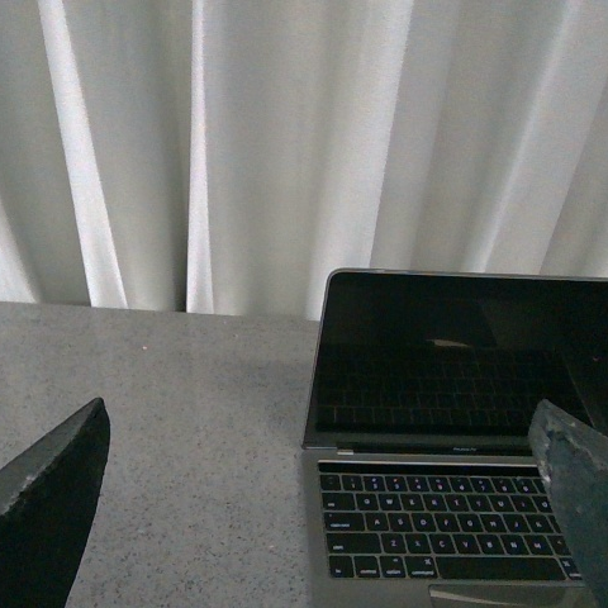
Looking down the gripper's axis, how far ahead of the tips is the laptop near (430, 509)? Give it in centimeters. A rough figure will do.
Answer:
I'd say 20 cm.
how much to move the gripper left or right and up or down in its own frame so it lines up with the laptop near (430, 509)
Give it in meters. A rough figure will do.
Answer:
Move the gripper 0.12 m right and 0.28 m down.
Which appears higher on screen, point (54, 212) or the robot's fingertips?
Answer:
Point (54, 212) is higher in the shot.
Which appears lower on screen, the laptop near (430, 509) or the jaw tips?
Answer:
In the picture, the laptop near (430, 509) appears lower than the jaw tips.
